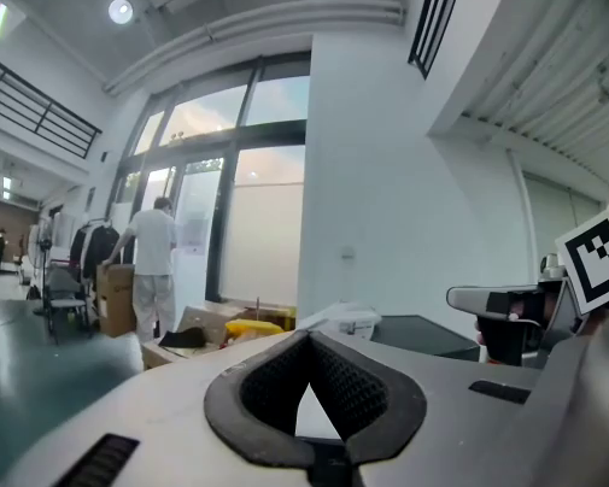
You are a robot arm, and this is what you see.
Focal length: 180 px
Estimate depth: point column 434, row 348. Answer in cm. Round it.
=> 48 cm
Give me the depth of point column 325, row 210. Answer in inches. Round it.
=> 57 in
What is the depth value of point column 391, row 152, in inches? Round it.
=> 57 in
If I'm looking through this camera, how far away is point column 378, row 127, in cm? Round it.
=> 149 cm
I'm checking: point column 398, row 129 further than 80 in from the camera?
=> no
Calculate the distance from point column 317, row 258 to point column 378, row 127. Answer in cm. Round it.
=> 136 cm
